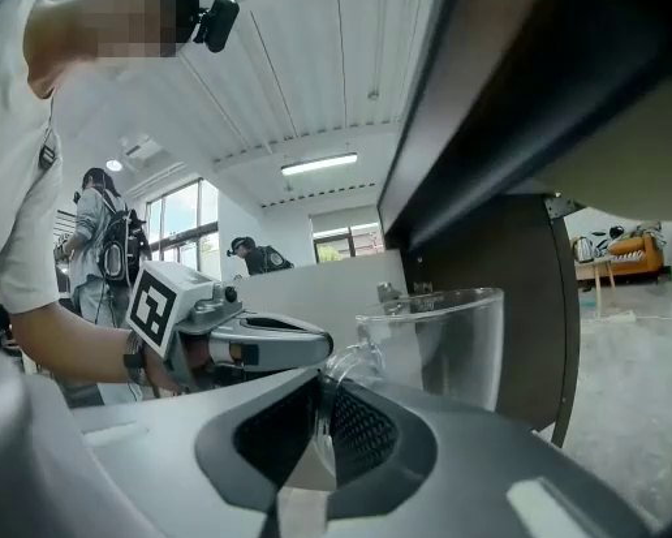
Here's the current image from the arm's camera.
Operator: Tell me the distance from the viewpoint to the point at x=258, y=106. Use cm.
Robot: ~189.1 cm
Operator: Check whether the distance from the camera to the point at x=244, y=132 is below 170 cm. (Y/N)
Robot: N
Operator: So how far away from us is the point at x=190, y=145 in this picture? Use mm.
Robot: ~2034 mm
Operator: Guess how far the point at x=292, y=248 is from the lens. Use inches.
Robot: ~180.7 in
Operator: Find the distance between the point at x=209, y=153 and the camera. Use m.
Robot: ~2.398 m
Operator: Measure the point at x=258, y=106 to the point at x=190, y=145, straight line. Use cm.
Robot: ~108.4 cm
